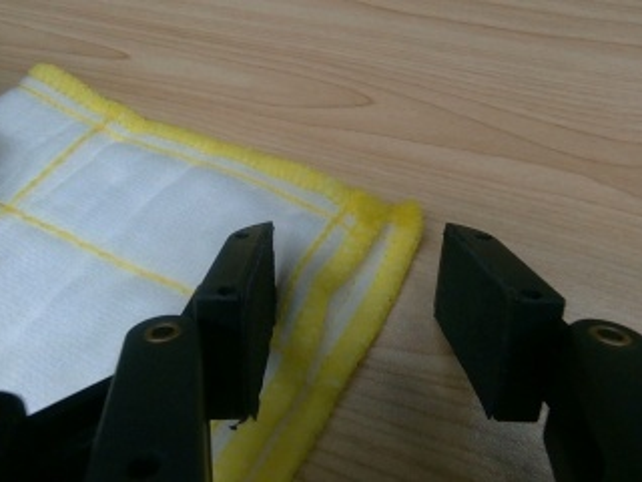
I need the actual distance from the spot at pixel (478, 187) to the spot at pixel (307, 79), not the on-screen one. Use mm. A rough figure will do. Answer in JSON.
Answer: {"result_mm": 71}
Distance from camera: which is greater, the spot at pixel (237, 189) or the spot at pixel (307, 79)? Answer in JSON.
Answer: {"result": "spot at pixel (307, 79)"}
How far is it from the spot at pixel (472, 318) over to the spot at pixel (237, 189) (mm)? A rough figure will do. Answer in JSON.
Answer: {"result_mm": 67}
What depth does the camera see the spot at pixel (494, 288) at (mm)? A rough figure will do. Answer in JSON.
Answer: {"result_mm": 71}
